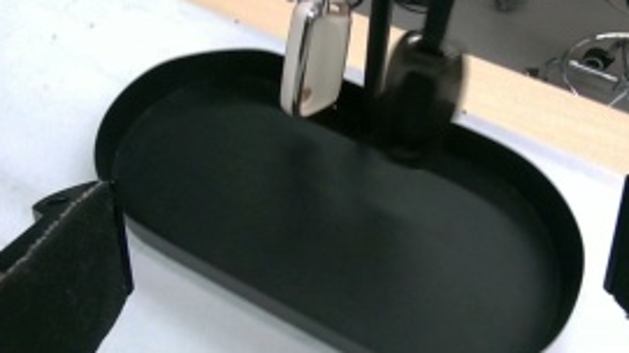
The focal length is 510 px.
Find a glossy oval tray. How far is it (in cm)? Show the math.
Position in the image: (416, 263)
Opposite edges: (120, 97), (564, 320)
Span in pixels = sqrt((564 - 120)**2 + (320 - 97)**2) = 497 px
Actual span ~ 29.9 cm
Distance = focal length * actual span / span in pixels = 510 * 29.9 / 497 = 30.7 cm
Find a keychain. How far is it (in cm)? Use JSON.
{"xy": [314, 56], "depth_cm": 26.2}
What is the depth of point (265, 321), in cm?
27.4
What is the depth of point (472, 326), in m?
0.273
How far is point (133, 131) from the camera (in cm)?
34.8
